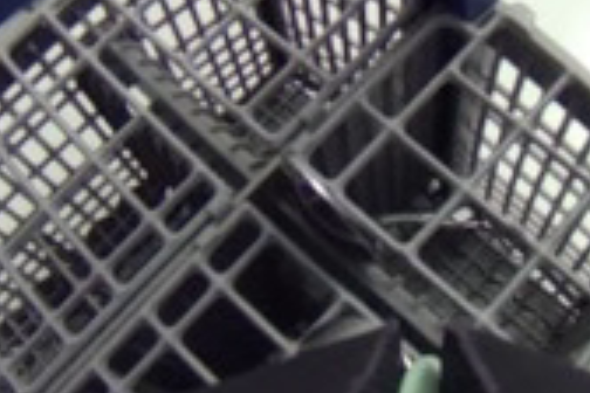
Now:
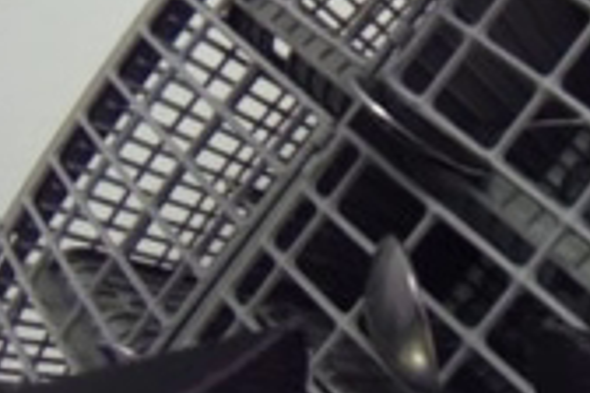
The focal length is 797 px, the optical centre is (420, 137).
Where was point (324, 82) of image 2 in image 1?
[207, 147]
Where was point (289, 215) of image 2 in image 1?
[176, 287]
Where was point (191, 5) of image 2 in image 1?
[57, 35]
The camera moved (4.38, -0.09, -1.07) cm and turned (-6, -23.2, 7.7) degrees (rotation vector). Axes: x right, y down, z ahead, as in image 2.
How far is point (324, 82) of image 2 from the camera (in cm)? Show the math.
In image 1: (207, 147)
Lens distortion: small
Corrected for the turn = (207, 147) rotated by (6, 23.2, -7.7) degrees = (532, 69)
Shift in x = 532 - 324 = 208 px
Pixels from centre = 532 - 420 = 112 px
Depth = (focal length · move right - pixels from centre · move ahead) / shift = (797 · 4.38 - 112 · (-1.07)) / 208 = (3490.86 - (-119.84)) / 208 = 3610.7 / 208 = 17.4 cm
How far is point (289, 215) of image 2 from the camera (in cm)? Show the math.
In image 1: (176, 287)
Lens distortion: too large to triangulate
Estimated depth ≈ 16.2 cm
